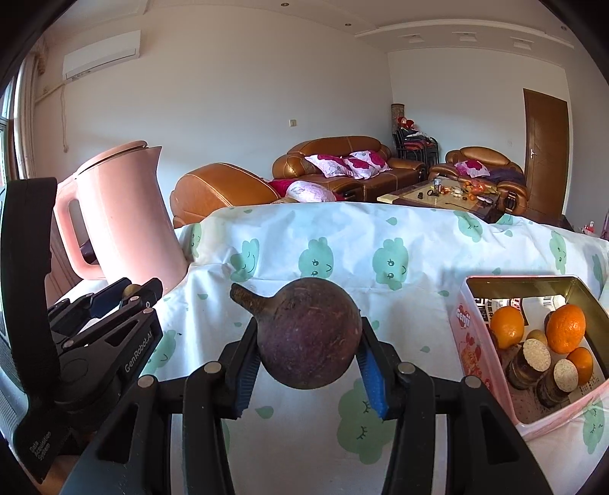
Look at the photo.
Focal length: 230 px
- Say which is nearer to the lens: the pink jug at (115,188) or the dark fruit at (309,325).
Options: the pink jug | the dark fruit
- the dark fruit
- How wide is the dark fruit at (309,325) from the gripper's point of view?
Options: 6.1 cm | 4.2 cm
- 4.2 cm
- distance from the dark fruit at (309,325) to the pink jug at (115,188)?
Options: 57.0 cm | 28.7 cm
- 28.7 cm
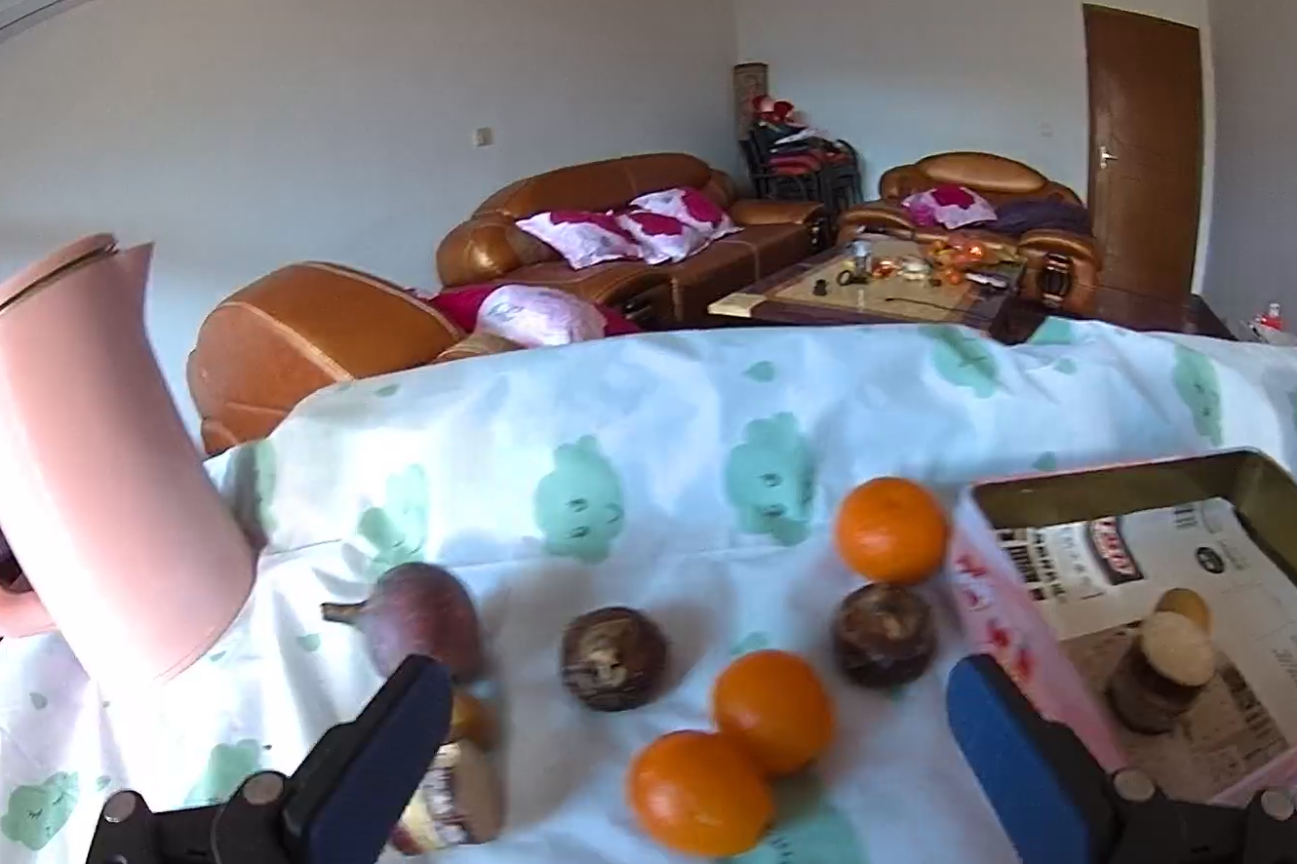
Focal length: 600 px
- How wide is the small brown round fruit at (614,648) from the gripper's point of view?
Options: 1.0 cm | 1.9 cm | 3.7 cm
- 3.7 cm
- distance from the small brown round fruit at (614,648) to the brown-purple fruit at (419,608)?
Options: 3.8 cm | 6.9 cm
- 6.9 cm
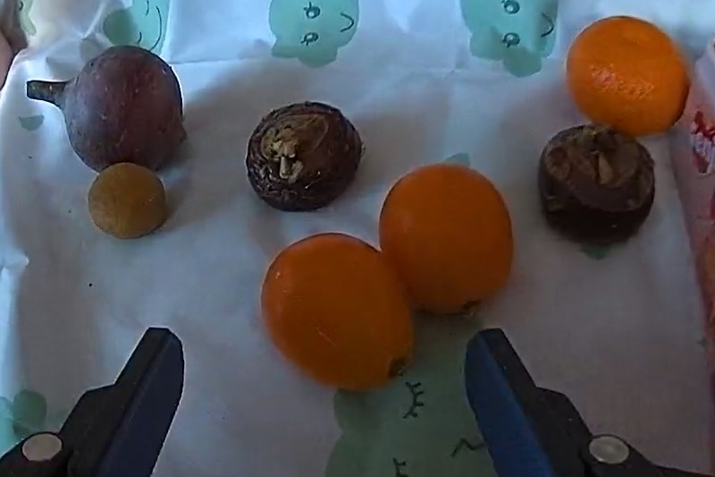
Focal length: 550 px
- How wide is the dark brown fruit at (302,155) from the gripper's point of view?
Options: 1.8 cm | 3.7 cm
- 3.7 cm
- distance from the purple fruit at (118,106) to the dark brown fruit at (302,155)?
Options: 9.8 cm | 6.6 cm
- 6.6 cm
